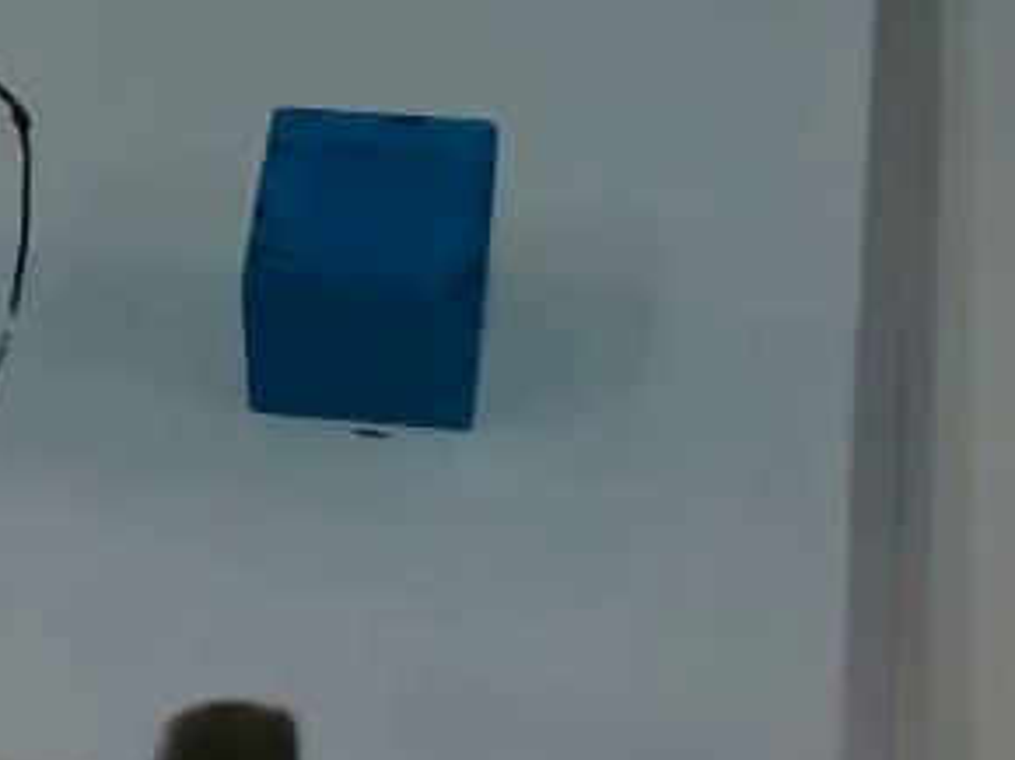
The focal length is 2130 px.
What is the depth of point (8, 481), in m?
0.465
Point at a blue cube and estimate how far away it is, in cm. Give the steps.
Position in the image: (372, 215)
Edges: (354, 421), (377, 114)
Apparent size = sqrt((377 - 354)^2 + (421 - 114)^2) = 308 px
True size ≈ 6.8 cm
Depth = focal length * true size / apparent size = 2130 * 6.8 / 308 = 47.0 cm
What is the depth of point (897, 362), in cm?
47.6
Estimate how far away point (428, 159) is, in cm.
45.0
